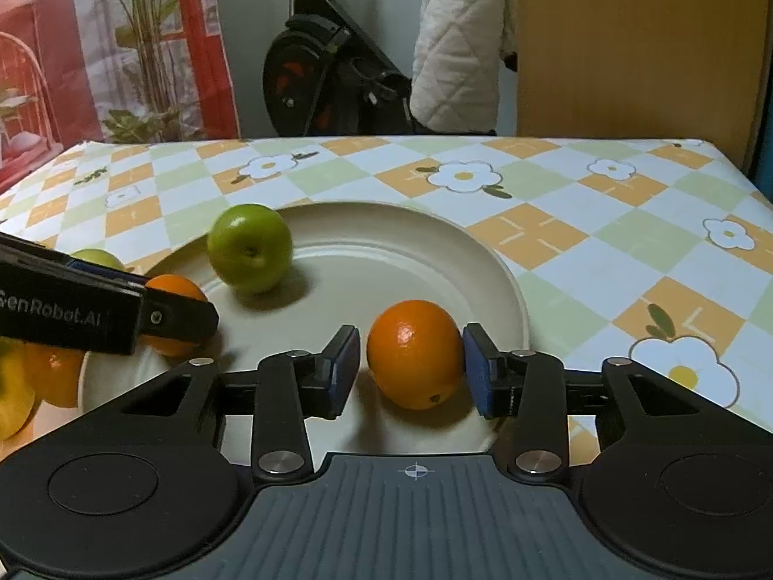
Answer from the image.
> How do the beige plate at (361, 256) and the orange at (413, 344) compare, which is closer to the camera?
Pretty sure it's the orange.
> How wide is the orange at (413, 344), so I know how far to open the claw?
I'd estimate 0.030 metres.
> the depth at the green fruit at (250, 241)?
Roughly 0.197 metres from the viewpoint.
